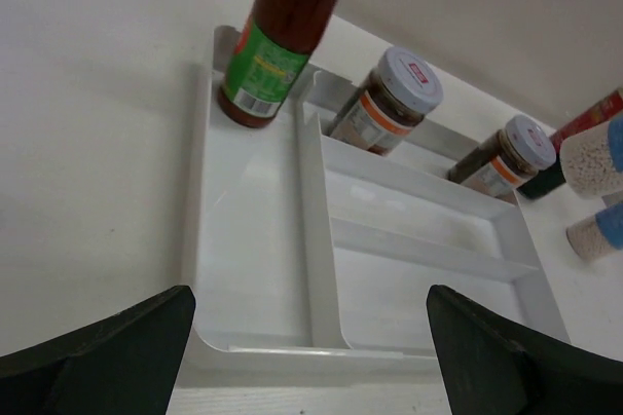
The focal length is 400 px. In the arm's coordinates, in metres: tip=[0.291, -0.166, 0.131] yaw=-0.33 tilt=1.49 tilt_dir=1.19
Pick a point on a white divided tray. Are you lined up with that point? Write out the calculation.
White divided tray: pixel (321, 239)
Going straight down, the gripper lands at: (232, 358)
Error right in the image ≈ 0.056 m
Error up in the image ≈ 0.099 m
Image right, in the arm's axes = (cos(yaw), sin(yaw)) = (cos(-0.33), sin(-0.33)) = (0.946, -0.324)
Image up, in the arm's axes = (-sin(yaw), cos(yaw)) = (0.324, 0.946)
Move = error right · image right + error up · image up = 0.056 · (0.946, -0.324) + 0.099 · (0.324, 0.946) = (0.085, 0.076) m
Target = tip + move = (0.291, -0.166) + (0.085, 0.076) = (0.376, -0.090) m
Distance to move = √(0.085² + 0.076²) = 0.114 m
Lined up (within 0.02 m)? 0.114 ≥ 0.02, so no
